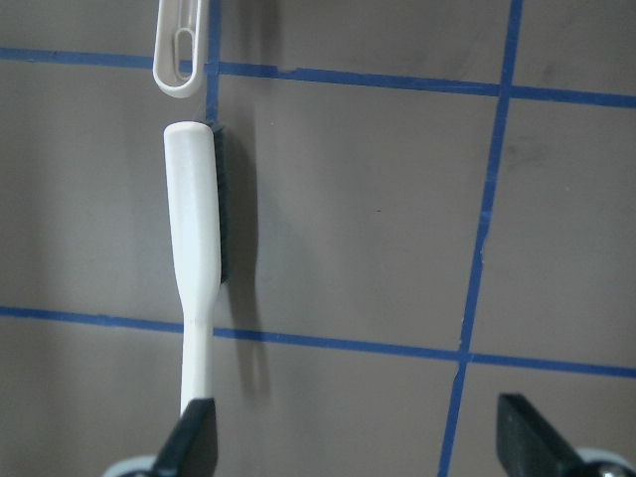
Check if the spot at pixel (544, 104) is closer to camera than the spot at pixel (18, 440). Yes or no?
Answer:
yes
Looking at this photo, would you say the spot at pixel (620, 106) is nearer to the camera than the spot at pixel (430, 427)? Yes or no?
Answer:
yes
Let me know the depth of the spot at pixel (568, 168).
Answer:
approximately 390 mm
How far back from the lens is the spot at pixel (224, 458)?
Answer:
approximately 462 mm
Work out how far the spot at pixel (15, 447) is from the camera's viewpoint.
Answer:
approximately 471 mm
